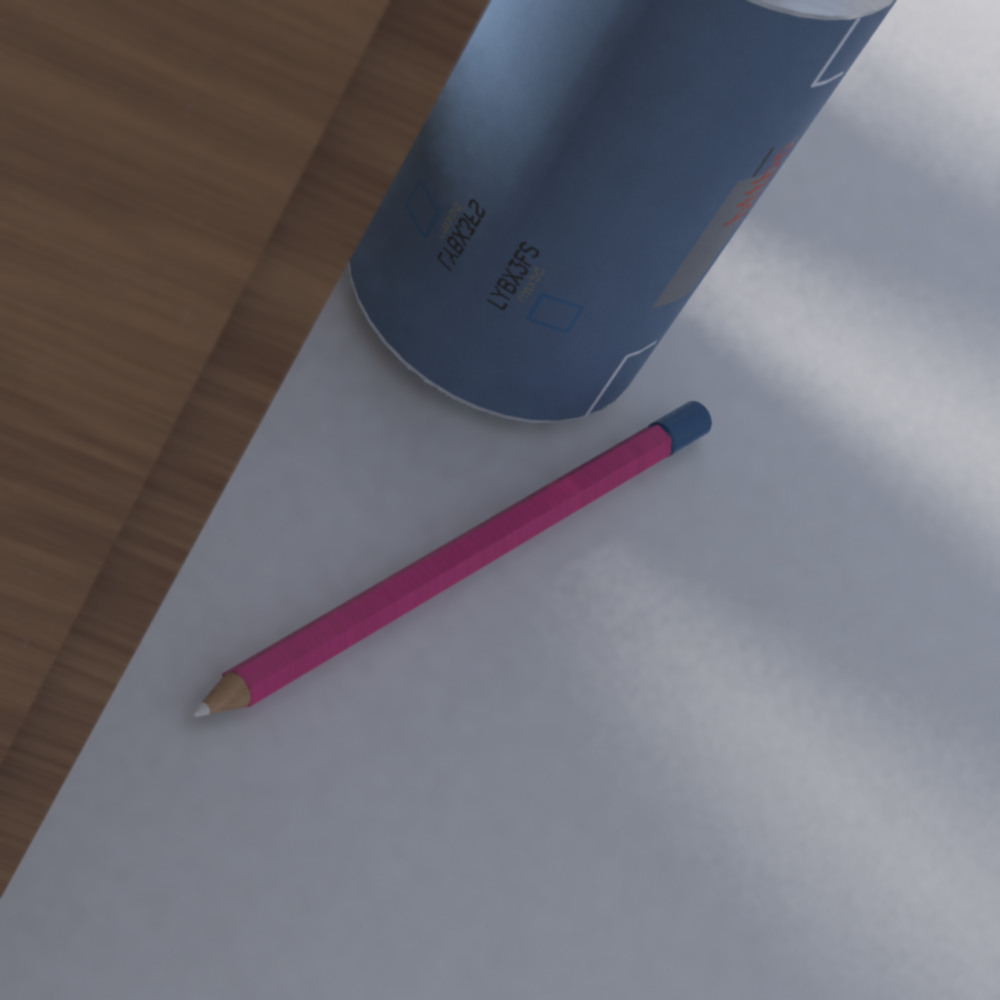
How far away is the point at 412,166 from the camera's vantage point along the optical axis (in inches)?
19.94

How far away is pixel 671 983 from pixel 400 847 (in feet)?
0.177

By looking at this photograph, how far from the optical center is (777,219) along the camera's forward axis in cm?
60.7

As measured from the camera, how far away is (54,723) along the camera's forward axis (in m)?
0.323

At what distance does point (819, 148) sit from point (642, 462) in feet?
0.444

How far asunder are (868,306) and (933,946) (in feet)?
0.553

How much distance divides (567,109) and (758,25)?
1.59 inches

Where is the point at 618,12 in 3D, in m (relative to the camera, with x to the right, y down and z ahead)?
(0.020, -0.084, 0.453)

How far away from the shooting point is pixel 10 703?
0.316 metres

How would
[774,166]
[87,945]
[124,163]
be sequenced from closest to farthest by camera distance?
1. [124,163]
2. [87,945]
3. [774,166]

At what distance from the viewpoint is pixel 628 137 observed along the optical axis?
0.468 metres

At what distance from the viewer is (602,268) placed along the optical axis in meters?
0.492

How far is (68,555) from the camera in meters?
0.295

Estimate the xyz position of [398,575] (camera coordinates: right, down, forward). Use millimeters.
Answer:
(-19, 14, 483)

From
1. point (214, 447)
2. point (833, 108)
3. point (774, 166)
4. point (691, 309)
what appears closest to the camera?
point (214, 447)

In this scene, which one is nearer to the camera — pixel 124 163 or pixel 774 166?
pixel 124 163

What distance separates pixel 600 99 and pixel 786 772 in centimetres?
13.4

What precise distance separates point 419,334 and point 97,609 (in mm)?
216

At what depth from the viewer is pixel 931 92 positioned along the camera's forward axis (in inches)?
26.19

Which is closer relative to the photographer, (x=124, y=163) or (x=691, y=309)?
(x=124, y=163)

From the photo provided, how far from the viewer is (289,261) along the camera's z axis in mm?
263

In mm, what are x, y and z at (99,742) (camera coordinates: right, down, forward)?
(-68, 41, 443)
